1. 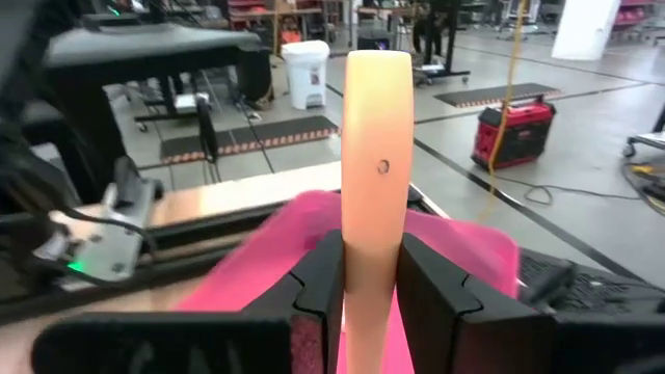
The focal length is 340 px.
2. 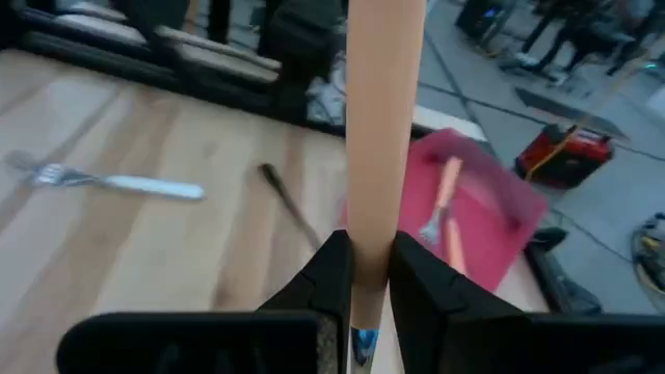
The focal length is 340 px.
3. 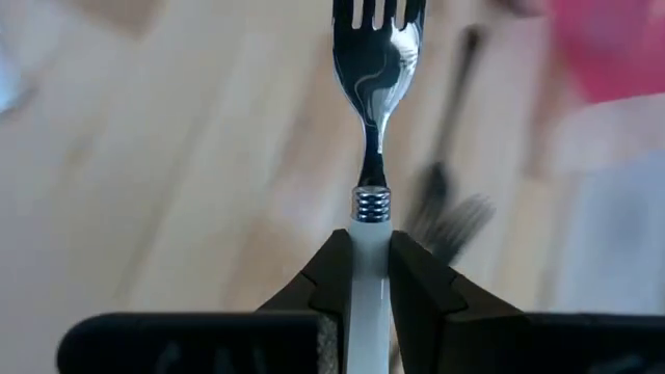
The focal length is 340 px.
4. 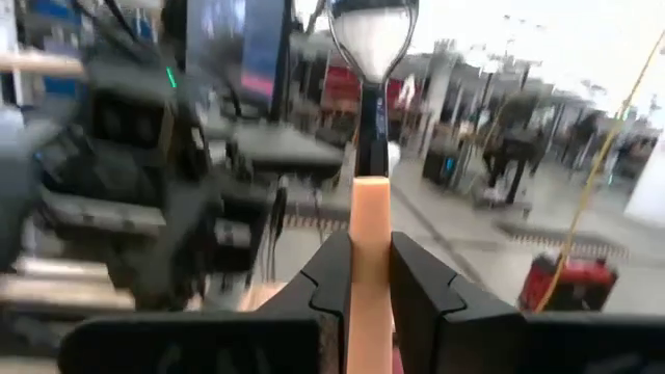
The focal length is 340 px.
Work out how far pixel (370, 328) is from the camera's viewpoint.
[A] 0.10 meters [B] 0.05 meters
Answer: A
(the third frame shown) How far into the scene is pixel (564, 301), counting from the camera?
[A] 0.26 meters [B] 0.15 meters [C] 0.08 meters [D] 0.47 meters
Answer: A
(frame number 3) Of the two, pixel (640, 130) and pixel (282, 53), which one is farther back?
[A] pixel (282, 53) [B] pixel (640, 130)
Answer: B
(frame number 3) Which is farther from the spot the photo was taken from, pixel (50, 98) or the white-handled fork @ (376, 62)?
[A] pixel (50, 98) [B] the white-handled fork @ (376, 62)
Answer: A
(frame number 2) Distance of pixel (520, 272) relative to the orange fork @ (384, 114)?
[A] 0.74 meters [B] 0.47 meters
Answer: B
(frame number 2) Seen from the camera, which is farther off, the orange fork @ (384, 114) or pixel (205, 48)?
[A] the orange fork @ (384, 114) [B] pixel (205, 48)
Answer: B
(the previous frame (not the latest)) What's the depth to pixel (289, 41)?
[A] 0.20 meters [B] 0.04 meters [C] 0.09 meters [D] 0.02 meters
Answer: A
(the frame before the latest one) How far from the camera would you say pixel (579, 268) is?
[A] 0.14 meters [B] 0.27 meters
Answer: B
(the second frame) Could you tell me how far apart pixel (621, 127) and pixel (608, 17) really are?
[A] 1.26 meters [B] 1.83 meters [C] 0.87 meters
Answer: A
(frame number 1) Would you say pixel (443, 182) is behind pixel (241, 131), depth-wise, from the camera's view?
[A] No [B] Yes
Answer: A
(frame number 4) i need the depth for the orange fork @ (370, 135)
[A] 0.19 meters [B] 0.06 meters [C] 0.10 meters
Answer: C
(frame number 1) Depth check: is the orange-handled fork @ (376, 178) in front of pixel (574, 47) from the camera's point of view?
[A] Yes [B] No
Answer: A
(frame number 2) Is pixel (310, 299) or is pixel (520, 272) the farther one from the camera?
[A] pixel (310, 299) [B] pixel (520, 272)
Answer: B
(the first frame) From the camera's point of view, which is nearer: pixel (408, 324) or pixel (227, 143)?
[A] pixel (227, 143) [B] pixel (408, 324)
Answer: B
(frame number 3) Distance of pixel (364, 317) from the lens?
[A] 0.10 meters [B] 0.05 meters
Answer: A
